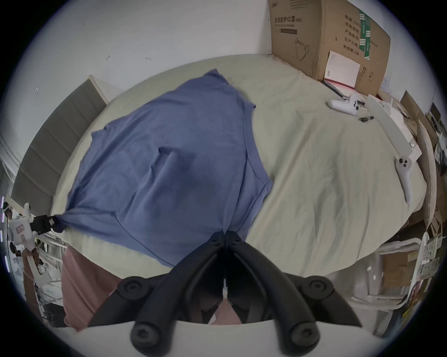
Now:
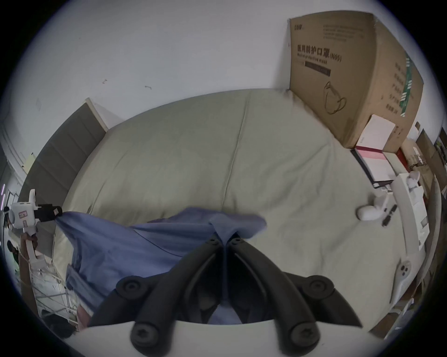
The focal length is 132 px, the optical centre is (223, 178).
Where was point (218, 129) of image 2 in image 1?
hidden
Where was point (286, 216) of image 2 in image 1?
[262, 97]
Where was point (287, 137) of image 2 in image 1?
[263, 71]
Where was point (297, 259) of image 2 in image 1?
[276, 115]
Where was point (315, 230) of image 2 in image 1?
[288, 104]
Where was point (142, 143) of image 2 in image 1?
[146, 92]
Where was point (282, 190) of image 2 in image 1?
[258, 88]
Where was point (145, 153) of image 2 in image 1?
[150, 94]
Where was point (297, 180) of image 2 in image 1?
[270, 85]
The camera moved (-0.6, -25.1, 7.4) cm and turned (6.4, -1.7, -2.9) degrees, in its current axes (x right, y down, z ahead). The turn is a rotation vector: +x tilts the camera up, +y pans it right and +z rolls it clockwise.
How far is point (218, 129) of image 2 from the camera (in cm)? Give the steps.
In image 1: hidden, so can't triangulate
Estimated depth ≈ 44.3 cm
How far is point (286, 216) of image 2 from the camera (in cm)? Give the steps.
In image 1: (262, 97)
Lens distortion: too large to triangulate
Estimated depth ≈ 24.1 cm
